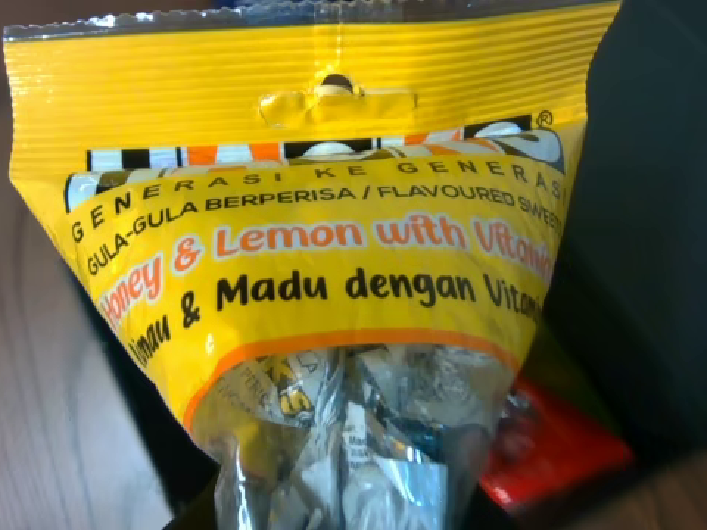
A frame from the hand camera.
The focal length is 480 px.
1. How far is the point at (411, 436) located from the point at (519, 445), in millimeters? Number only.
143
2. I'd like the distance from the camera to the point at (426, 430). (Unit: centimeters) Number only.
7.0
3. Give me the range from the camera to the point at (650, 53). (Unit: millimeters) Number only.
268
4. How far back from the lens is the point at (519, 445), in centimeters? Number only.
19.2
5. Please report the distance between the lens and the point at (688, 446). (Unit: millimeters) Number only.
237
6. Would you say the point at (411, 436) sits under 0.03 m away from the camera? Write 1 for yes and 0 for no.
0
